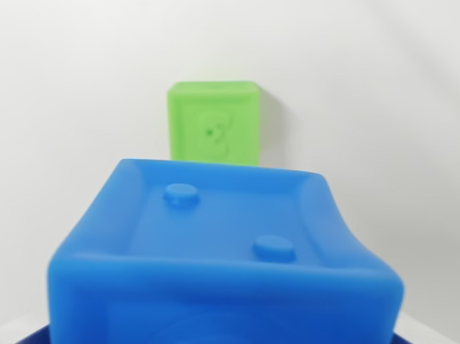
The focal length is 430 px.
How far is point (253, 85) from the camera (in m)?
0.274
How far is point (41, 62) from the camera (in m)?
0.287
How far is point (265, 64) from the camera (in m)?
0.289
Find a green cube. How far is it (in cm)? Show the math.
Position in the image: (213, 115)
Endpoints: (169, 122), (258, 123)
Size in the image = sqrt((258 - 169)^2 + (123 - 122)^2) = 89 px
Actual size: about 5.1 cm
Depth = focal length * actual size / size in the image = 430 * 5.1 / 89 = 24.6 cm
